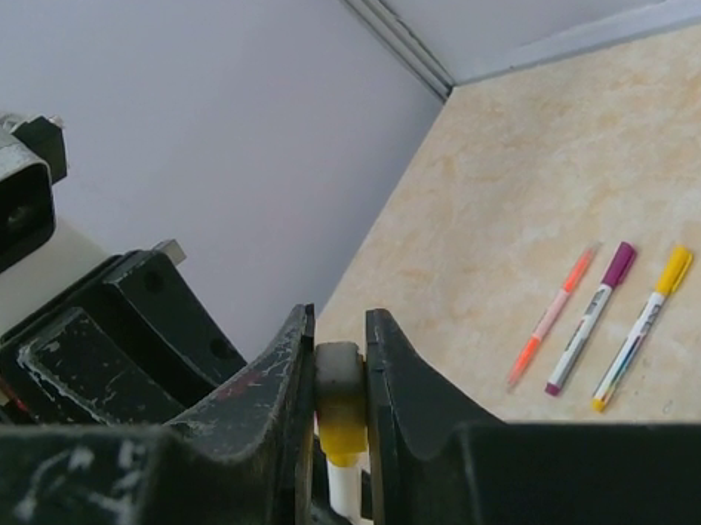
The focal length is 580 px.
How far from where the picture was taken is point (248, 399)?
0.092 meters

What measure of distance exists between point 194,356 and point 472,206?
536 mm

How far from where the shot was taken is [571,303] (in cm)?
49.6

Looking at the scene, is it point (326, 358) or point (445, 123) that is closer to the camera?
point (326, 358)

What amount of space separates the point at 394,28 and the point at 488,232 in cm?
42.5

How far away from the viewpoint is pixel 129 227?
0.752 m

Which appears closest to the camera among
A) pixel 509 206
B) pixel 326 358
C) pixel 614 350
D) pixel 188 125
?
pixel 326 358

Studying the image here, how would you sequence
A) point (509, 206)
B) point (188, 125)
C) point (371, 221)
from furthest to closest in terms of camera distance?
point (371, 221) > point (188, 125) > point (509, 206)

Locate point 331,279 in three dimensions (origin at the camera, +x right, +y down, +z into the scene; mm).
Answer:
(-29, 26, 897)

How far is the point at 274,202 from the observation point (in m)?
0.843

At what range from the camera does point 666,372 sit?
1.312ft

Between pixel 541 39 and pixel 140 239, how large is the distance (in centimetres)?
59.5

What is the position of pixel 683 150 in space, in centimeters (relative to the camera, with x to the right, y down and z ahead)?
(29.1, -9.8, 49.4)

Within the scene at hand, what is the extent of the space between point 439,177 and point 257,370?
704 millimetres

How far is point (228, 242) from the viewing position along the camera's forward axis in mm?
815

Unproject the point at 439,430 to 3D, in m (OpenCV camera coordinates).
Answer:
(0.012, 0.023, 0.079)

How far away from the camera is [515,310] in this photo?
0.542 m

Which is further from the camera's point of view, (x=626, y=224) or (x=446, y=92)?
(x=446, y=92)

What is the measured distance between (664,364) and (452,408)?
0.381 metres

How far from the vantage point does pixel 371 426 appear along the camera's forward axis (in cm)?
12.0

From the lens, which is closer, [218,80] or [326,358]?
[326,358]

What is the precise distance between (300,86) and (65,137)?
32.4cm

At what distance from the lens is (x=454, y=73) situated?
0.926 m
